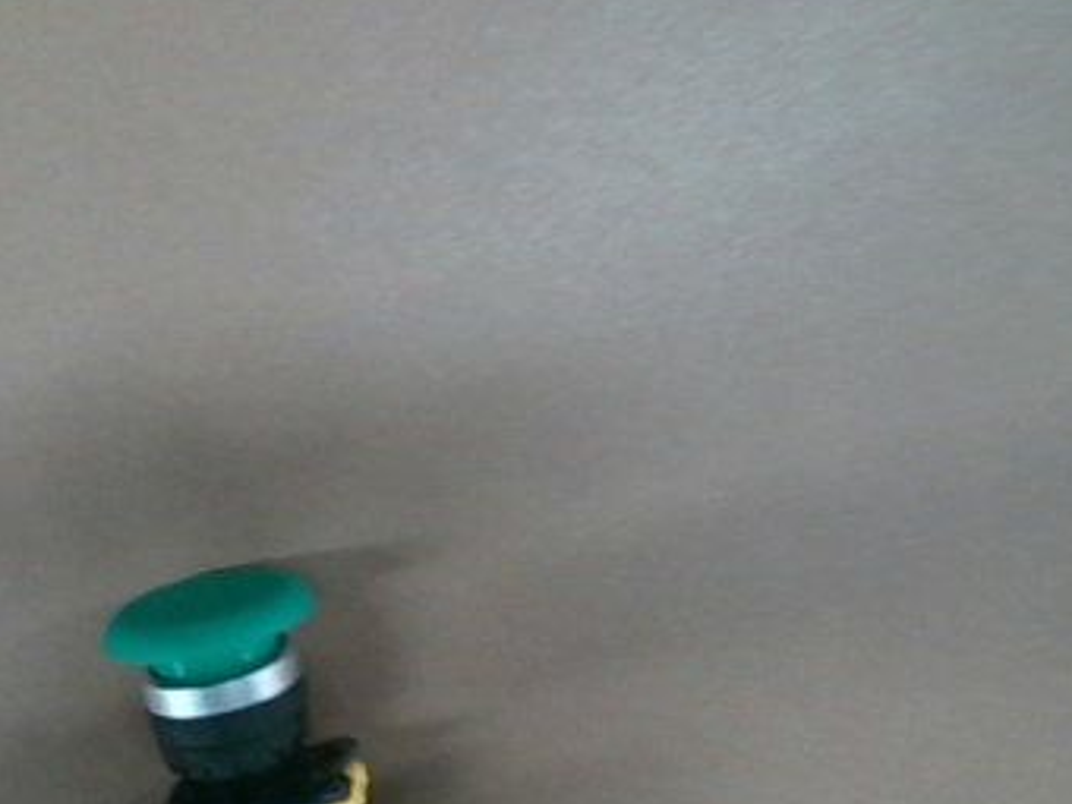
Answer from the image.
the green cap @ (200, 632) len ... 3.9 centimeters
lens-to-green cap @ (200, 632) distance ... 22.4 centimeters
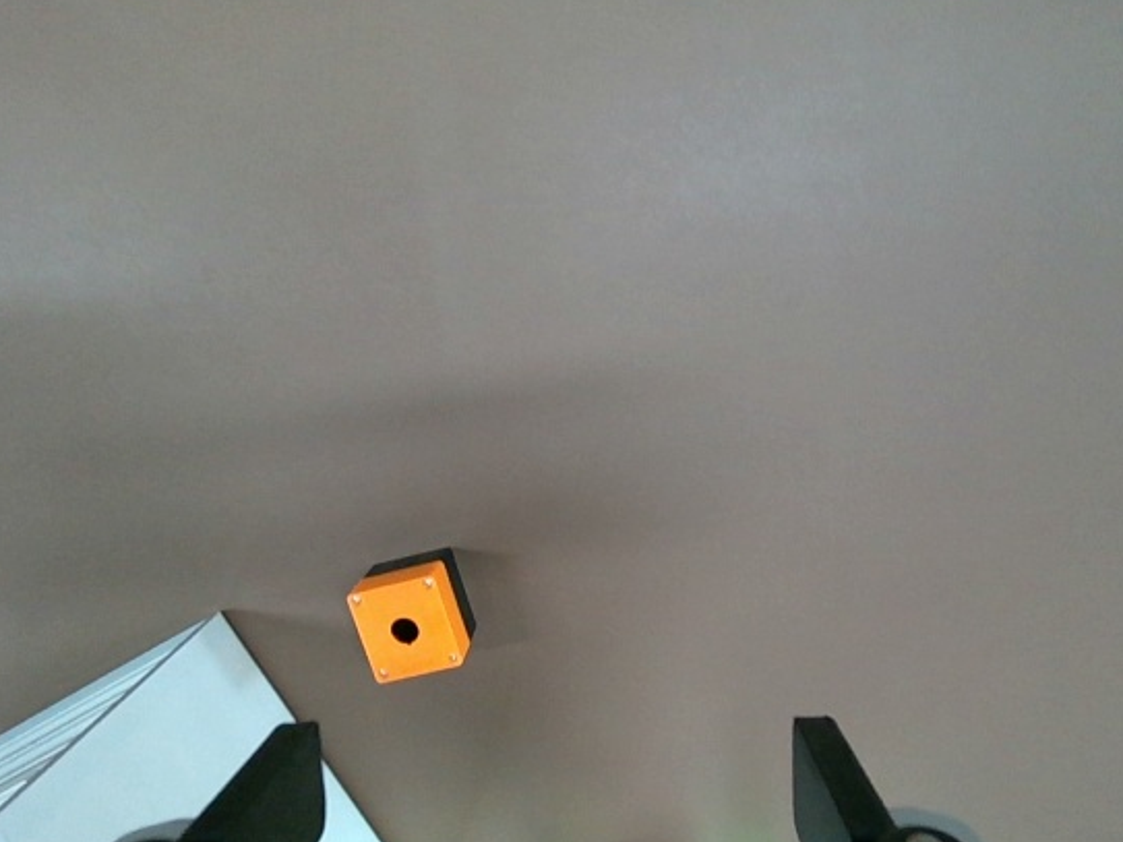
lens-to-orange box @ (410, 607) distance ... 61.4 centimeters
